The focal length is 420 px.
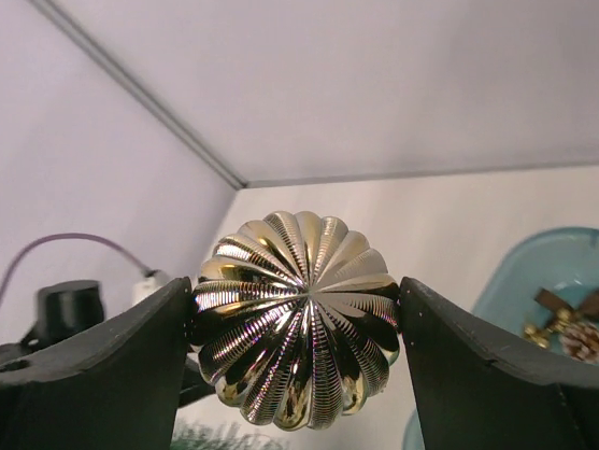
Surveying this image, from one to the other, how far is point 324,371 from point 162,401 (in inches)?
1.82

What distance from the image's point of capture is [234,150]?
0.99 m

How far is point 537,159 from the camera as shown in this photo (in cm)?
65.0

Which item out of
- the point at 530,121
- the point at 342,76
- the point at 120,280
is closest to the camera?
the point at 530,121

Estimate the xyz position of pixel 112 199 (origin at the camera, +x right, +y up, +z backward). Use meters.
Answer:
(-0.394, 0.053, -0.885)

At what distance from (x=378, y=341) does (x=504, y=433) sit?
0.06 meters

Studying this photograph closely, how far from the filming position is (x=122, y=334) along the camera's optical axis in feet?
0.30

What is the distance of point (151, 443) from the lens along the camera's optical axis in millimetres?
102

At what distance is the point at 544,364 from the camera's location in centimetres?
7.1

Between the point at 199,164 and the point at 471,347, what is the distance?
101.9 centimetres

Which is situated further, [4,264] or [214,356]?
[4,264]

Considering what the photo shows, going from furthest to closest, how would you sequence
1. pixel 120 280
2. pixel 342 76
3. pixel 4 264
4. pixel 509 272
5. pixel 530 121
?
pixel 120 280
pixel 4 264
pixel 342 76
pixel 530 121
pixel 509 272

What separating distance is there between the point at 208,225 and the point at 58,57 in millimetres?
475

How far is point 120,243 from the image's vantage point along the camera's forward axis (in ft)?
2.96

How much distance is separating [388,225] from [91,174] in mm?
599

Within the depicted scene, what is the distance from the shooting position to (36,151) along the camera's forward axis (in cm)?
77.5

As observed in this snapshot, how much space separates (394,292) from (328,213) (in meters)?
0.72

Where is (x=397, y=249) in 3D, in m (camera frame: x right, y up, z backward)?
(0.168, -0.042, -0.722)

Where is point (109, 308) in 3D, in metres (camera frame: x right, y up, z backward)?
(-0.404, -0.177, -0.885)

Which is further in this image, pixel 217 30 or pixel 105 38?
pixel 105 38

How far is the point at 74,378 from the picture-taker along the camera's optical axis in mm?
68

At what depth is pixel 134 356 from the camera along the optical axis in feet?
0.30

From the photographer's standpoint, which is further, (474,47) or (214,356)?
(474,47)
